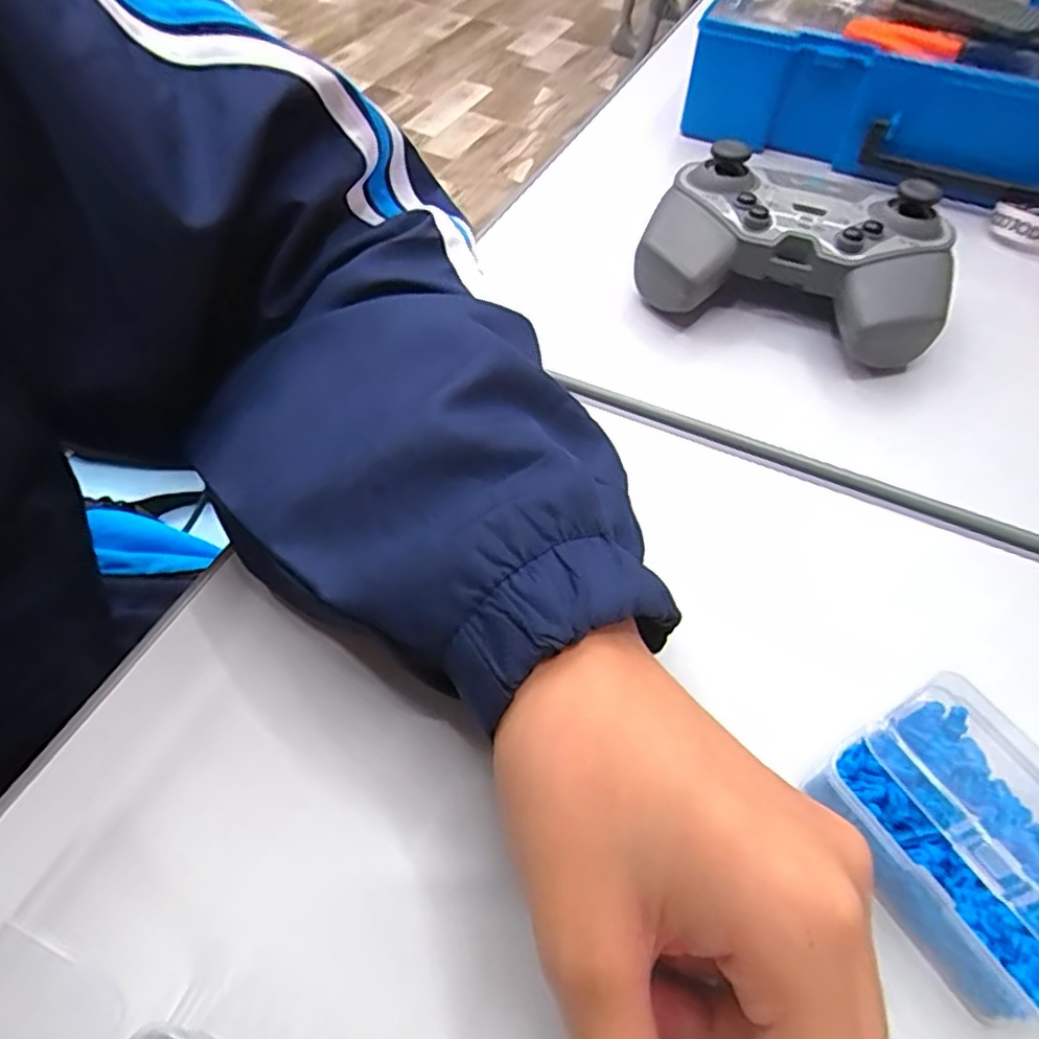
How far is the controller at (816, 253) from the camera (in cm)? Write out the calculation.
Edges: (655, 208), (953, 290)
Physical size ≈ 15.2 cm
Size in pixels = √((953 - 655)² + (290 - 208)²) = 309 px
Focal length ≈ 670 px
Distance from the camera = focal length · physical size / size in pixels = 670 · 15.2 / 309 = 33.0 cm
